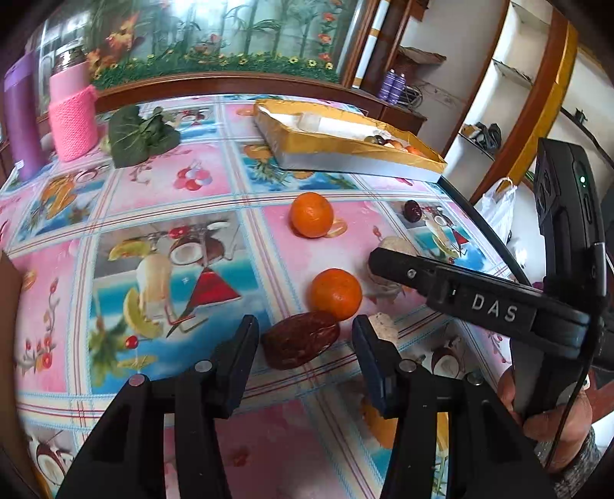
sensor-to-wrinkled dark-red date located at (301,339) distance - 11 centimeters
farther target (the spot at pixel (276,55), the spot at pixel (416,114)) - The spot at pixel (416,114)
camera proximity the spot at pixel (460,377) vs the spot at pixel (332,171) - The spot at pixel (460,377)
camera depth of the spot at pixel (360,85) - 124 centimeters
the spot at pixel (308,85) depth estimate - 101 centimeters
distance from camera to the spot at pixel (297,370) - 12 centimeters
